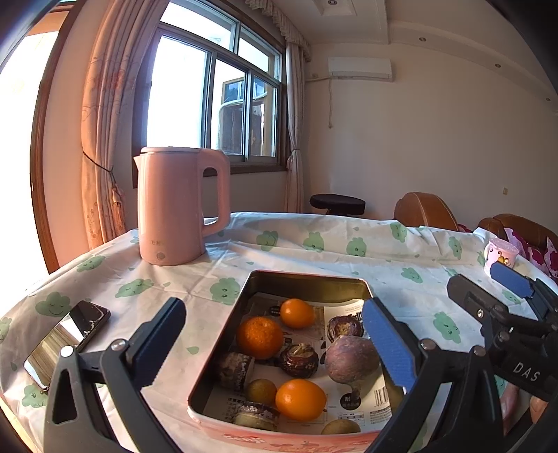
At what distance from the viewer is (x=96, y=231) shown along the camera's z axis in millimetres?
672

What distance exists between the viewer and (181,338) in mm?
201

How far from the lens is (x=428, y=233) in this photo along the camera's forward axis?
42.9 cm

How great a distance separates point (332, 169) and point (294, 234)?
7.479 ft

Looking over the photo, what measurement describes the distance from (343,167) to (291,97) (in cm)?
103.8

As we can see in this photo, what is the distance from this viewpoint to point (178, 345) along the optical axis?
0.191m

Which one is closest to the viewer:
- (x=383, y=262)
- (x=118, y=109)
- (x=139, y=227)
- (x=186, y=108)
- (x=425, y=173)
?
(x=139, y=227)

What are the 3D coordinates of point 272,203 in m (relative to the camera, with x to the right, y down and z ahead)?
(-0.008, -0.372, 2.231)

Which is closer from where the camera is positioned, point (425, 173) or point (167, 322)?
point (167, 322)

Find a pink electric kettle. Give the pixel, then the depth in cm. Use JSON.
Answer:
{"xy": [181, 206], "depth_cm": 35.2}

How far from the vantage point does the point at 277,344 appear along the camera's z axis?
0.178m

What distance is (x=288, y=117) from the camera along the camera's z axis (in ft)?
6.918

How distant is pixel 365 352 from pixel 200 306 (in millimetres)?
206

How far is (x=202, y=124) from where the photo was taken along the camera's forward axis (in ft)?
4.258

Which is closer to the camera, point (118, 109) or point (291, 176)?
point (118, 109)

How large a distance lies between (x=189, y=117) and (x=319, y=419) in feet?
5.169

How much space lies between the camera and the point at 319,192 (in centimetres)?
261.4

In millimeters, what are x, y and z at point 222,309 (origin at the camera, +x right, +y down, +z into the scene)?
(-65, 91, 260)

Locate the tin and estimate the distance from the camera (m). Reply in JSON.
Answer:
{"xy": [307, 282], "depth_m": 0.269}
